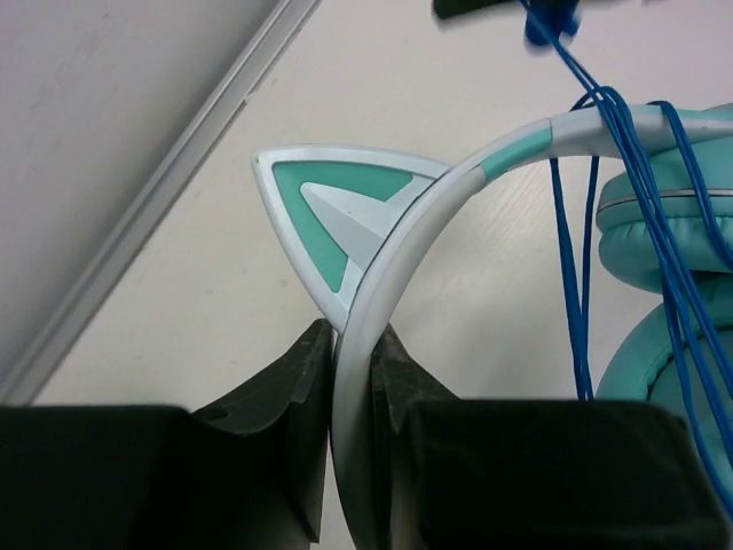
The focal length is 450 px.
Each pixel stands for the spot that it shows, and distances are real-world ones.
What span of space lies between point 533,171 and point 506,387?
0.223 meters

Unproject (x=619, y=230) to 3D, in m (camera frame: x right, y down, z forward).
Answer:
(0.081, -0.016, 0.144)

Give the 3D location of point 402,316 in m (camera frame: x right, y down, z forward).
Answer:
(0.034, 0.036, 0.458)

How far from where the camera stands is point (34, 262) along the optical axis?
487 millimetres

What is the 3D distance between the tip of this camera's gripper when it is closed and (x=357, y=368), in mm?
37

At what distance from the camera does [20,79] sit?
376 millimetres

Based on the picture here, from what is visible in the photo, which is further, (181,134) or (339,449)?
(181,134)

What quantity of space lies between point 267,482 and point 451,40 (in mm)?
538

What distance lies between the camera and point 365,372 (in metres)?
0.113

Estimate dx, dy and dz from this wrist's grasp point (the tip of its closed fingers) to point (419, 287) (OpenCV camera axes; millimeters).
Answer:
(57, -10, 311)

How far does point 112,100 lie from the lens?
45.5 centimetres

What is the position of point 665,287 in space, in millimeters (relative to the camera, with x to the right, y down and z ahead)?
(85, 2, 127)

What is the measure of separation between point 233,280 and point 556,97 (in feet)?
1.302

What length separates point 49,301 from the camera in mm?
523

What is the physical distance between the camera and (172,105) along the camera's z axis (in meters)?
0.519

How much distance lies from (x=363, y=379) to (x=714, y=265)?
0.100 metres

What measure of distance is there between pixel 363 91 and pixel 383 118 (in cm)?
4.1

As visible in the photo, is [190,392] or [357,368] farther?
[190,392]

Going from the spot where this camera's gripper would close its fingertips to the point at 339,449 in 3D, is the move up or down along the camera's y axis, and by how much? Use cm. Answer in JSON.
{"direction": "down", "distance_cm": 2.6}

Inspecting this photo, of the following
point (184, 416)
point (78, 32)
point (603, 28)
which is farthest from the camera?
point (603, 28)

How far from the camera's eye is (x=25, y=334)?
1.709 feet

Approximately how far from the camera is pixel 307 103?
0.506 metres

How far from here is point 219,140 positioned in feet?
1.692

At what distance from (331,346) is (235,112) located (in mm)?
476

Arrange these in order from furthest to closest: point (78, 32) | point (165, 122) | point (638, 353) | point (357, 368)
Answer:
point (165, 122) → point (78, 32) → point (638, 353) → point (357, 368)

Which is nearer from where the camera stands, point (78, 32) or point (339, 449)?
point (339, 449)

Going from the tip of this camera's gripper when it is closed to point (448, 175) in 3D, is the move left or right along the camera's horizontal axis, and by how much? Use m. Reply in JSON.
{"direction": "right", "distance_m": 0.027}
